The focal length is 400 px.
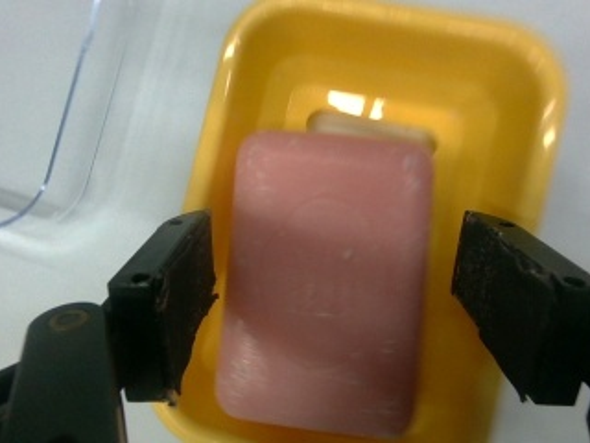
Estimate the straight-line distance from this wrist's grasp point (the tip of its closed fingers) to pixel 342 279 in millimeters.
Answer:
15

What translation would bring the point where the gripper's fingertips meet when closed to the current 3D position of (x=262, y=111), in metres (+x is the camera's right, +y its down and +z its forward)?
(-0.019, -0.042, 0.016)

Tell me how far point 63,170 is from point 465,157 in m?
0.146

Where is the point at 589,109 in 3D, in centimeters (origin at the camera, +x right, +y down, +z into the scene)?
(10.0, -3.8, 13.5)

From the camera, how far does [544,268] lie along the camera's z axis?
0.068 meters

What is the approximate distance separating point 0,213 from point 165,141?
73 millimetres

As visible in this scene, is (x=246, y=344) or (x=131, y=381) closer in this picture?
(x=131, y=381)

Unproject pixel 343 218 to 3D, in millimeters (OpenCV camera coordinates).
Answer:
(12, -1, 101)

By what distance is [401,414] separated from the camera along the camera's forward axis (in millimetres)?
98

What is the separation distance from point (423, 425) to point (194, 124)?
0.125 metres

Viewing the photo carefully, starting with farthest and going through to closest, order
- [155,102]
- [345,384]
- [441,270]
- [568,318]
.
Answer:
[155,102] → [441,270] → [345,384] → [568,318]

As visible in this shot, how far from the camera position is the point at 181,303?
0.077 metres

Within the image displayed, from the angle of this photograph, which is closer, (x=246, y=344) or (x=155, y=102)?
(x=246, y=344)

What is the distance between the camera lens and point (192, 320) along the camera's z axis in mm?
86

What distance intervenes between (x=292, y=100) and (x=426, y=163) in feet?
0.175

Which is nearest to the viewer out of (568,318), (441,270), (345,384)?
(568,318)

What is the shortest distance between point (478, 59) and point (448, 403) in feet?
0.308

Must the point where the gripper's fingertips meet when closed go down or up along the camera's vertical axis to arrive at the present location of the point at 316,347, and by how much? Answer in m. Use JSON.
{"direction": "down", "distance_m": 0.025}

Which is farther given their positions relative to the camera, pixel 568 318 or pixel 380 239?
pixel 380 239

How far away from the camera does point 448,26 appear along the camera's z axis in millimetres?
106

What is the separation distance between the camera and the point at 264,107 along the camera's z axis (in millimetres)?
129

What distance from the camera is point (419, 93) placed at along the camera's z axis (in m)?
0.128

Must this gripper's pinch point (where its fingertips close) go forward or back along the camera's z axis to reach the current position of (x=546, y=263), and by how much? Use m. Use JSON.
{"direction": "back", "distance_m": 0.042}

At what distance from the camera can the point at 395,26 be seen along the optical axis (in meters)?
0.109

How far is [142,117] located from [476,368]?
0.459ft

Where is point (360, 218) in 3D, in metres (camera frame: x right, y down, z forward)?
(0.016, -0.001, 0.100)

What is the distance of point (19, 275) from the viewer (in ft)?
0.511
